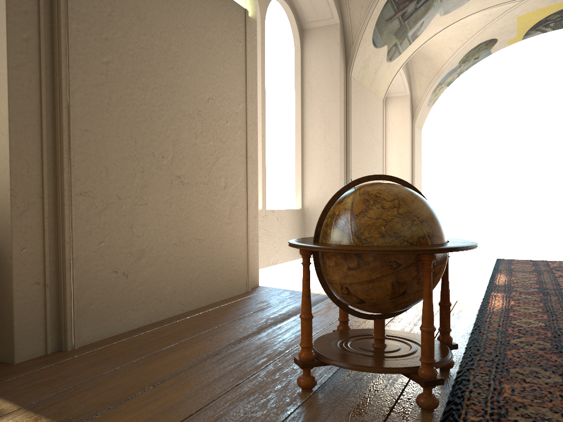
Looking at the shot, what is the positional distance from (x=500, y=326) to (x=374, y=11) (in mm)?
7980

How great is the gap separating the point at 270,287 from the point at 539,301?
11.8 feet

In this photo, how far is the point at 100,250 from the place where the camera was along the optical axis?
4483 mm

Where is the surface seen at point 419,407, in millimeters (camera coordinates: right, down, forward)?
(835, 1133, 2957)

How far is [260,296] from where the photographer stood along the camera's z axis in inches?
258

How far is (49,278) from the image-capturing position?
408cm

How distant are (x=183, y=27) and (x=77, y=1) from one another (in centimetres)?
153

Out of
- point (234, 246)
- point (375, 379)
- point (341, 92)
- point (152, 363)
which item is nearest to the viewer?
point (375, 379)

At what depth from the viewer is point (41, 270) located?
13.2 feet

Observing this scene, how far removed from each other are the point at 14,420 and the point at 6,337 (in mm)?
1238

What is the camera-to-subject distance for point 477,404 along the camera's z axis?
294cm

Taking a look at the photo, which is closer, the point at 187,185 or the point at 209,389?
the point at 209,389

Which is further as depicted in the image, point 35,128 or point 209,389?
point 35,128

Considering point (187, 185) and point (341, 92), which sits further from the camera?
point (341, 92)

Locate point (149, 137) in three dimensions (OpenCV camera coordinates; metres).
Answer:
(-1.37, -0.86, 5.07)

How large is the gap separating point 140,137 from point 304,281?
2.65 m

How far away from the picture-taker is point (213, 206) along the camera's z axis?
20.1 ft

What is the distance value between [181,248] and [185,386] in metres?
2.44

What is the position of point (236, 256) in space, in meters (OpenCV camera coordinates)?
(-0.61, 0.49, 6.67)

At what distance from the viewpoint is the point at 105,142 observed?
14.8 ft

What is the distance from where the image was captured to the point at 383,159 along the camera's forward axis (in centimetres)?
1396

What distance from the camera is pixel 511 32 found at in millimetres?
16804

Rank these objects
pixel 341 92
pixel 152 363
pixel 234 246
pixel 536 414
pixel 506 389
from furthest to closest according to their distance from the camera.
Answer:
pixel 341 92, pixel 234 246, pixel 152 363, pixel 506 389, pixel 536 414
